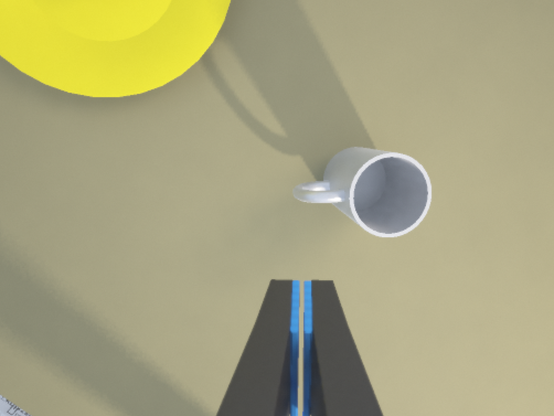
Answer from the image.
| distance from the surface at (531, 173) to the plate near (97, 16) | 439mm |
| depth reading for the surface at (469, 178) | 453mm |
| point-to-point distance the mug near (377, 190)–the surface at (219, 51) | 197mm |
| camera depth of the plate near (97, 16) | 394mm |
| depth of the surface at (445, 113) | 439mm |
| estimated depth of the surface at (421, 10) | 420mm |
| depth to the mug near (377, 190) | 442mm |
